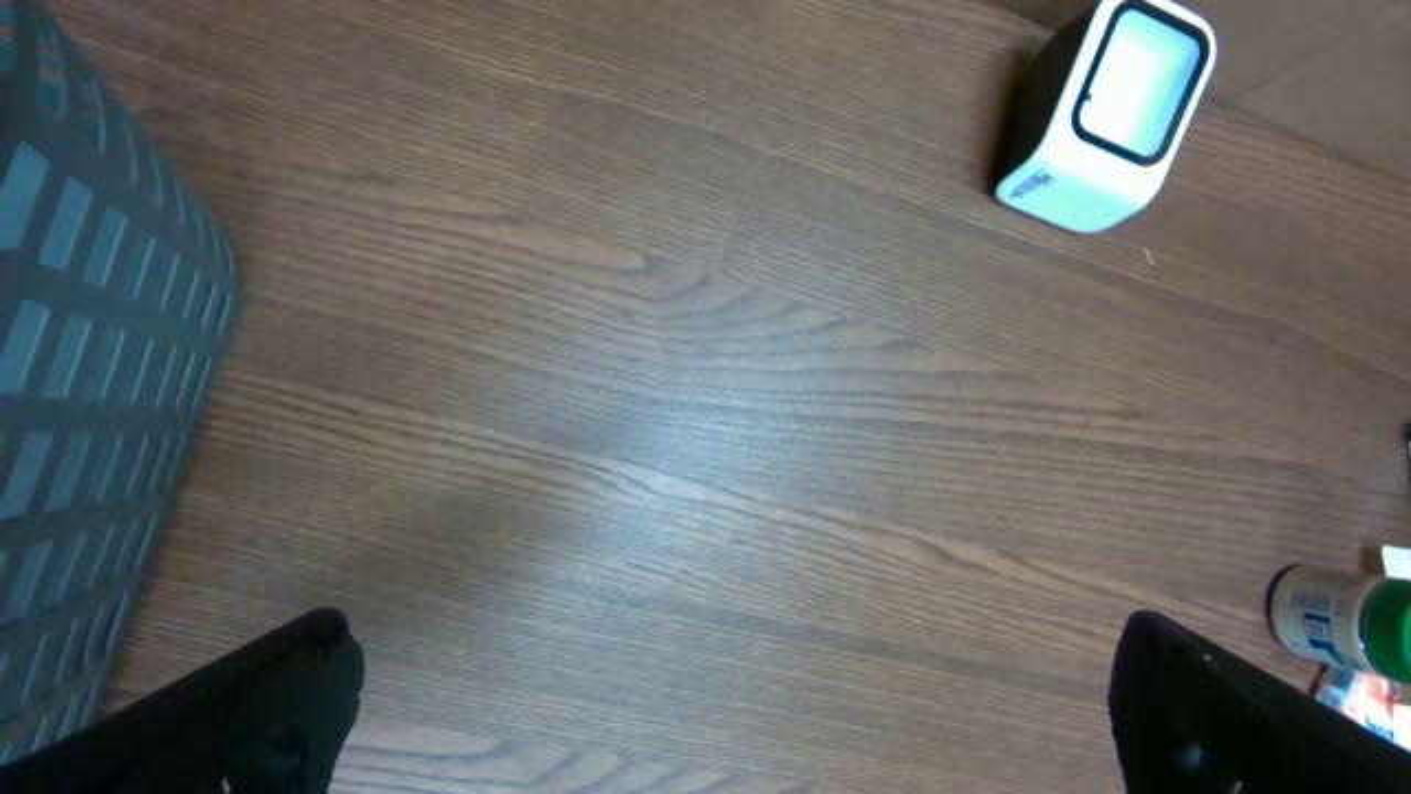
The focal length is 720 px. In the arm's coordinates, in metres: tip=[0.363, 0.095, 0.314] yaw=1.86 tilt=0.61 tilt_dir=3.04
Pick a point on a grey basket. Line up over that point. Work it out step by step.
Grey basket: pixel (120, 301)
Going straight down, the gripper lands at: (562, 514)
Gap right in the image ≈ -0.156 m
Gap up in the image ≈ 0.080 m
Image right, in the arm's axes = (cos(yaw), sin(yaw)) = (cos(1.86), sin(1.86)) = (-0.285, 0.958)
Image up, in the arm's axes = (-sin(yaw), cos(yaw)) = (-0.958, -0.285)
Move = gap right × image right + gap up × image up = -0.156 × (-0.285, 0.958) + 0.080 × (-0.958, -0.285) = (-0.032, -0.172) m
Target = tip + move = (0.363, 0.095) + (-0.032, -0.172) = (0.331, -0.077) m
Length of the move = √((-0.032)² + (-0.172)²) = 0.175 m
Lined up already (within 0.02 m)? 0.175 ≥ 0.02, so no
